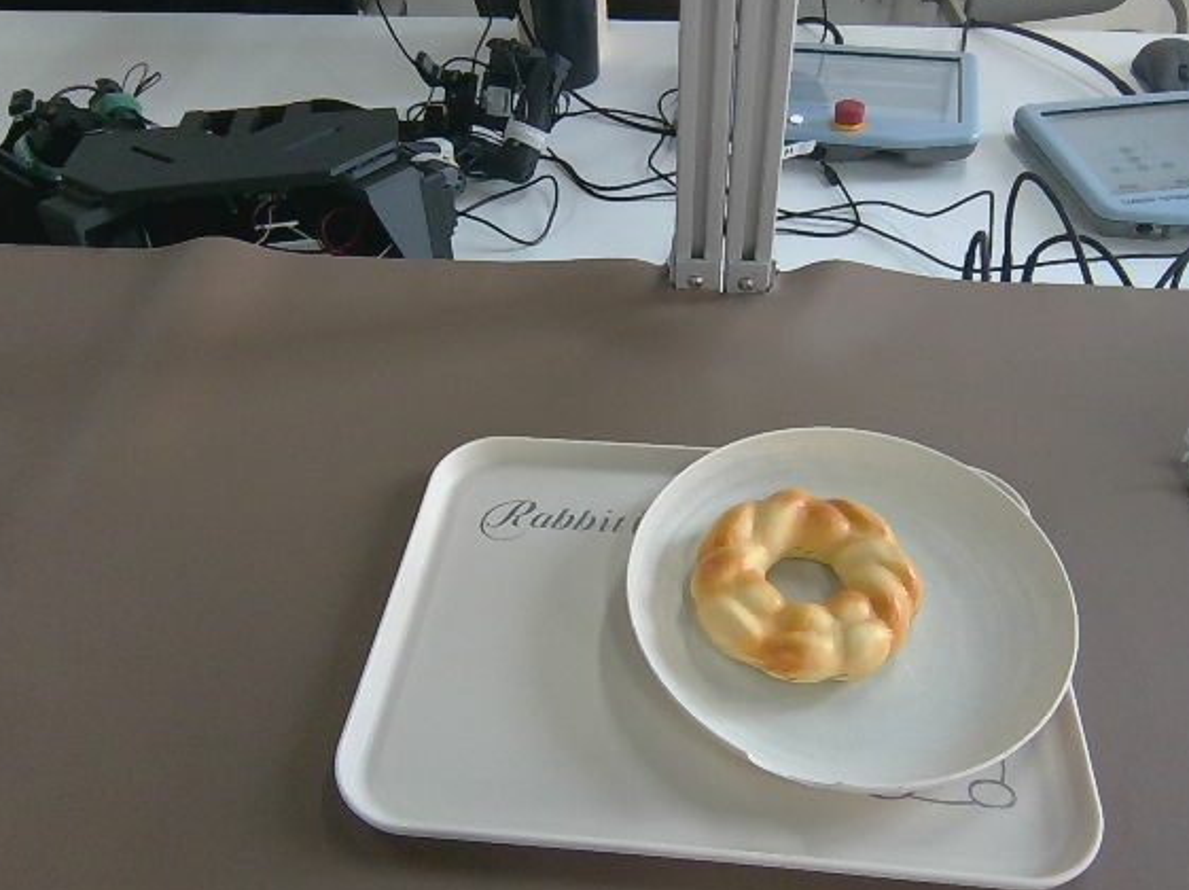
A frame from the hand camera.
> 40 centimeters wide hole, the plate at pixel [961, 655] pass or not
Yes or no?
yes
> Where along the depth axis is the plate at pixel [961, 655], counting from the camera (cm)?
44
